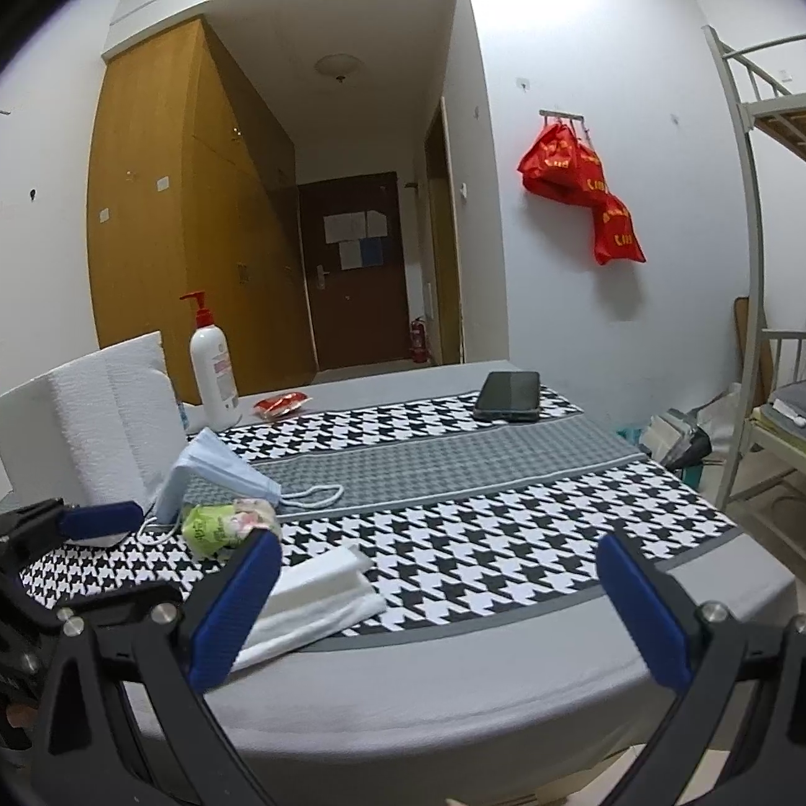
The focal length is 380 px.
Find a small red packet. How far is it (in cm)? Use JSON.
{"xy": [276, 407], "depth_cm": 48.3}
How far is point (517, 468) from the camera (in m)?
0.323
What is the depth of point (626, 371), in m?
1.538
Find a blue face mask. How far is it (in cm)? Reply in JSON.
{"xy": [208, 460], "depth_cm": 25.1}
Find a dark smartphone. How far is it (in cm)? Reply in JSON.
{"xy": [511, 395], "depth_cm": 46.4}
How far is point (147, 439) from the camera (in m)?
0.296
